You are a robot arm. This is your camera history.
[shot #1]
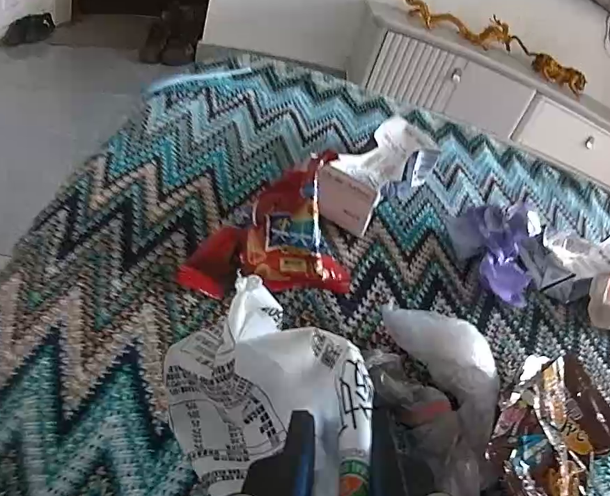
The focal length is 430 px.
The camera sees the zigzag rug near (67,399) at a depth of 16.4 centimetres.
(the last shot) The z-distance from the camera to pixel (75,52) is 160.0 centimetres.
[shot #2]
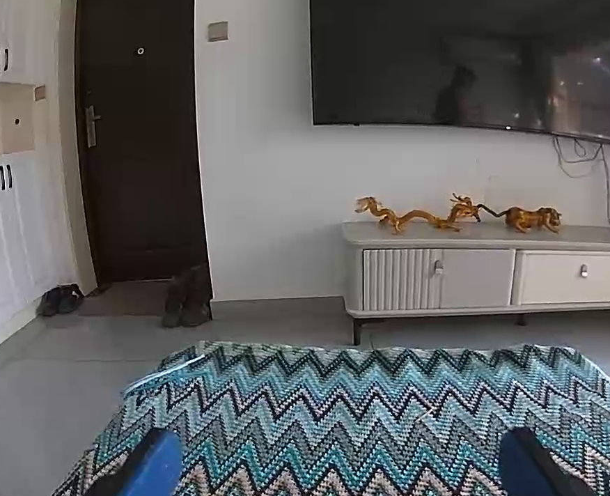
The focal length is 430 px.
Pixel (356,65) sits 155.4 centimetres from the camera.
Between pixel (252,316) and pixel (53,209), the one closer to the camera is pixel (252,316).
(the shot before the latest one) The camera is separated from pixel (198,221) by 26.3 centimetres.
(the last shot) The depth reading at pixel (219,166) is 175.5 centimetres.
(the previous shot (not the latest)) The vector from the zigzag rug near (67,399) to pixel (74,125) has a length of 130.0 centimetres.
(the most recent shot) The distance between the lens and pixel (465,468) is 33.2 centimetres.
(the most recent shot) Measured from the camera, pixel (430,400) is 44.2 centimetres away.
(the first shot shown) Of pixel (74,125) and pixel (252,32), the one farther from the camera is pixel (252,32).
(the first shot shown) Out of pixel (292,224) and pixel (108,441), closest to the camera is pixel (108,441).
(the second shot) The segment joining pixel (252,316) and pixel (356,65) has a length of 112.6 centimetres.
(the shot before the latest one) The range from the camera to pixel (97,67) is 149.9 centimetres.
